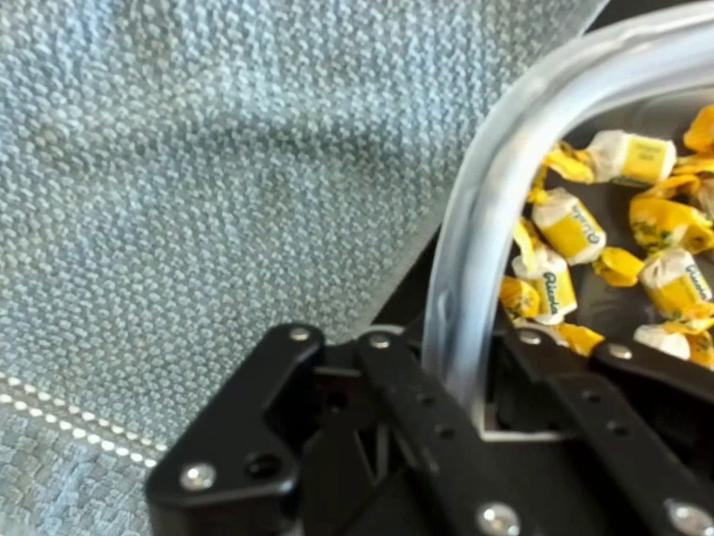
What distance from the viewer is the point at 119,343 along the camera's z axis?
195 millimetres

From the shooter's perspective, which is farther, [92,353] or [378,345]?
[92,353]

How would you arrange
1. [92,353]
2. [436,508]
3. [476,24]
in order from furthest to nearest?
[92,353], [476,24], [436,508]

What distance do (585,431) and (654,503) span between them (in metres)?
0.019

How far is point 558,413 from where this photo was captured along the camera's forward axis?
4.02 inches

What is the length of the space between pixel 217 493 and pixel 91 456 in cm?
15.6

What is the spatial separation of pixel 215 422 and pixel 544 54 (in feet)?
0.450

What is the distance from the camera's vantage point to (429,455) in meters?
0.085

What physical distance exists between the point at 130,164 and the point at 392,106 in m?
0.085

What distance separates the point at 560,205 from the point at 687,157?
43 mm

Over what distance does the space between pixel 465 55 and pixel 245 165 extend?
2.99 inches

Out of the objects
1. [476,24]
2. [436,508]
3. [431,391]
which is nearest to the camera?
[436,508]

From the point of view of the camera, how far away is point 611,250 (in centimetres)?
17.2

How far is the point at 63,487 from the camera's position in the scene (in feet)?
0.697

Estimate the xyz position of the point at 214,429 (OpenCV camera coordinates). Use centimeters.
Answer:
(-2.5, 2.9, 9.7)

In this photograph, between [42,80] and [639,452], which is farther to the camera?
[42,80]

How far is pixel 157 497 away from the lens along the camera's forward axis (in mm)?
80

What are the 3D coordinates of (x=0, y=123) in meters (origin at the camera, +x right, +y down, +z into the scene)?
(-0.111, -0.045, 0.172)

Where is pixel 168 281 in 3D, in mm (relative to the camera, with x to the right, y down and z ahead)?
(-64, 5, 188)

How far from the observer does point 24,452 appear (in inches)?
8.28

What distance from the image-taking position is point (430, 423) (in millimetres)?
94

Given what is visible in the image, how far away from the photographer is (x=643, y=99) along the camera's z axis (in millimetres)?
163

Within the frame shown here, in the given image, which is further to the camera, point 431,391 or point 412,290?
point 412,290
